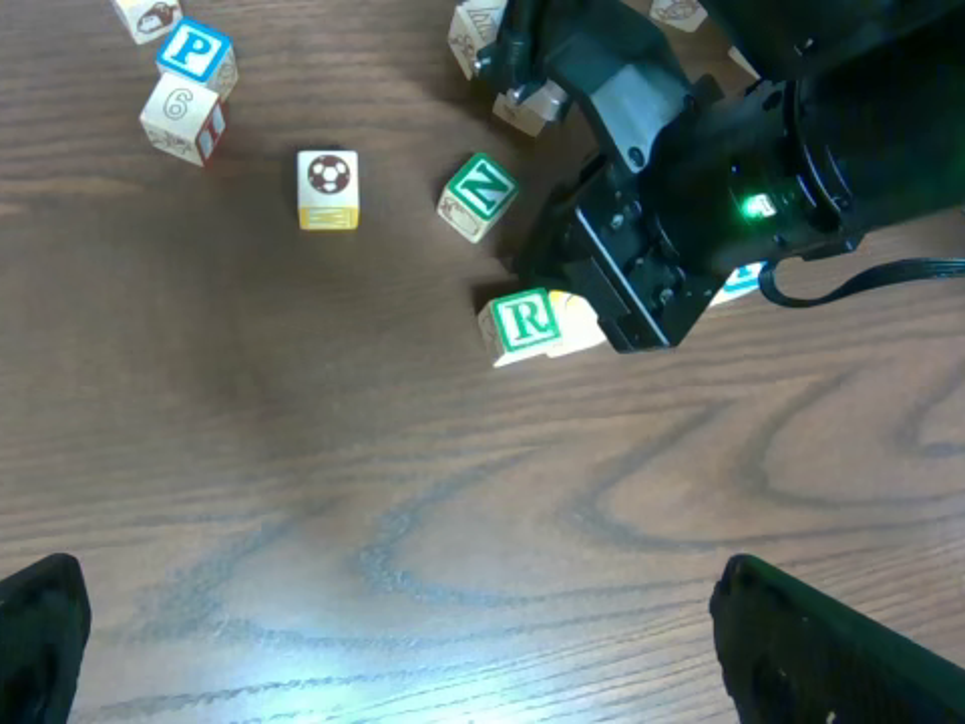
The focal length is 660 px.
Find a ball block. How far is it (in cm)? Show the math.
Position in the image: (181, 117)
Edges: (147, 104), (221, 135)
Apparent size = sqrt((221 - 147)^2 + (135 - 104)^2) = 80 px
Actual size ≈ 3.9 cm
Depth = focal length * actual size / apparent size = 660 * 3.9 / 80 = 32.2 cm
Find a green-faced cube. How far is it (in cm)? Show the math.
Position in the image: (521, 332)
Edges: (511, 297), (528, 357)
Apparent size = sqrt((528 - 511)^2 + (357 - 297)^2) = 62 px
Actual size ≈ 3.1 cm
Depth = focal length * actual size / apparent size = 660 * 3.1 / 62 = 33.0 cm
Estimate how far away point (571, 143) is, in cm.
37.6
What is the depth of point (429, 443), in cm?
33.5
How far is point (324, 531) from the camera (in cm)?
32.1
